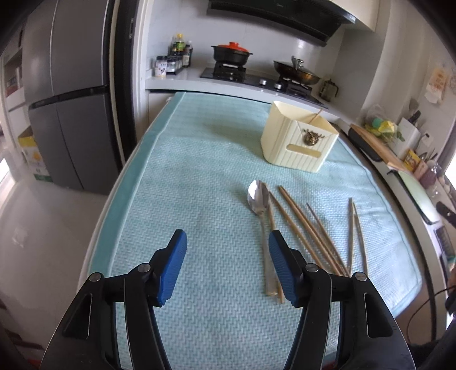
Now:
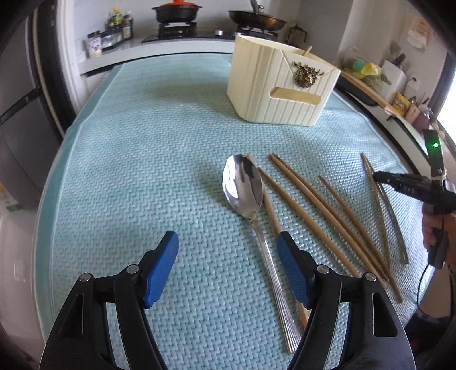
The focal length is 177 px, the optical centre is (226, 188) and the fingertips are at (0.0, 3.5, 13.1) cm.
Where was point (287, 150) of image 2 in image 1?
[290, 185]
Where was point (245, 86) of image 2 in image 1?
[272, 140]
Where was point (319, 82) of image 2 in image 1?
[320, 143]
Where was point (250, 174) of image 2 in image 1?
[263, 190]
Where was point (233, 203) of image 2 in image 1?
[250, 203]
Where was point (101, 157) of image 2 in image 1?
[174, 162]
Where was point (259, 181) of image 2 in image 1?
[268, 196]
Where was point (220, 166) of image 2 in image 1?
[247, 185]
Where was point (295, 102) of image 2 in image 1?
[302, 154]
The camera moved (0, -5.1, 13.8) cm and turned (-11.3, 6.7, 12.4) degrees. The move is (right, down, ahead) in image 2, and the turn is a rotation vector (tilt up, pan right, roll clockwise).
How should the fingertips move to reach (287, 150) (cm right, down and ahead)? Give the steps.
In image 1: (290, 185)
Lens distortion: too large to triangulate
Estimated depth ~ 23.5 cm
Right of the camera ~ 8.6 cm
Down from the camera ~ -5.4 cm
From the fingertips = (right, down, depth) - fingertips = (8.6, -5.4, 23.5) - (0.0, 3.5, 13.1) = (8.6, -8.9, 10.4) cm
If I closed now, would that point be between the fingertips? no
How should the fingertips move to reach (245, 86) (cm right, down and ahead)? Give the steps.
In image 1: (272, 140)
Lens distortion: too large to triangulate
Estimated depth ~ 22.5 cm
Right of the camera ~ 2.8 cm
Down from the camera ~ -14.8 cm
From the fingertips = (right, down, depth) - fingertips = (2.8, -14.8, 22.5) - (0.0, 3.5, 13.1) = (2.8, -18.3, 9.4) cm
If I closed now, would that point be between the fingertips? no
